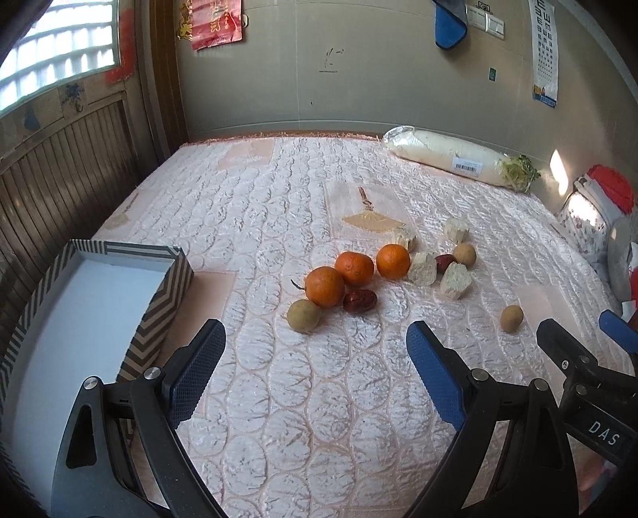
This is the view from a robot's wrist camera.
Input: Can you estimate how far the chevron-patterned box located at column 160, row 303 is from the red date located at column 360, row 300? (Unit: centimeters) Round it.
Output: 16 centimeters
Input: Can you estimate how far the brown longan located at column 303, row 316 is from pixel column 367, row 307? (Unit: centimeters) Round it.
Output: 5 centimeters
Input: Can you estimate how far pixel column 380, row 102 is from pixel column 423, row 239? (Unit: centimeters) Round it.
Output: 59 centimeters
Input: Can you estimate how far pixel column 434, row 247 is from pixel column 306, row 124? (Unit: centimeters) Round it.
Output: 61 centimeters
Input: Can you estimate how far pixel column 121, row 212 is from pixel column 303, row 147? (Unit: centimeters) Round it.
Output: 37 centimeters
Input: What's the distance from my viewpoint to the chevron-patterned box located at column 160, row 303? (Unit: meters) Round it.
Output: 0.17 meters
